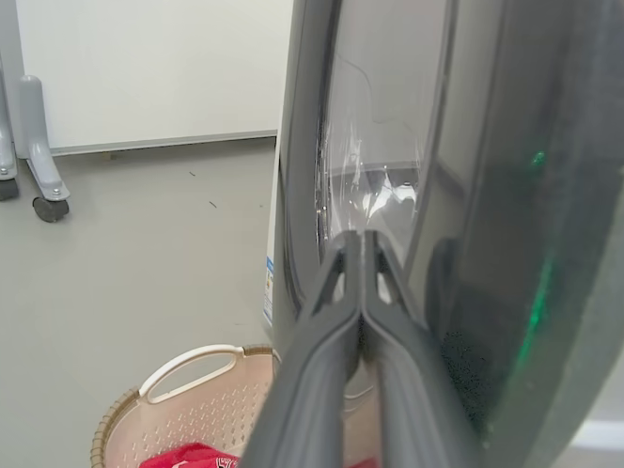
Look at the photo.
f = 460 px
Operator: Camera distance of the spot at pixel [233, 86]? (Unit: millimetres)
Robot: The spot at pixel [233, 86] sits about 1062 mm away.
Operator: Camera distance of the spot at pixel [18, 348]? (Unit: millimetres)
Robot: The spot at pixel [18, 348] sits about 576 mm away.
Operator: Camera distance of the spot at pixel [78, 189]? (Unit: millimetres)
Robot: The spot at pixel [78, 189] sits about 990 mm away.
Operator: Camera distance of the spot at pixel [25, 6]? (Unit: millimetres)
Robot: The spot at pixel [25, 6] sits about 823 mm away.
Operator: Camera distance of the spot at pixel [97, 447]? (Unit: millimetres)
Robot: The spot at pixel [97, 447] sits about 335 mm away.
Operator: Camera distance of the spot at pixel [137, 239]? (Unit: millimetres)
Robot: The spot at pixel [137, 239] sits about 822 mm away.
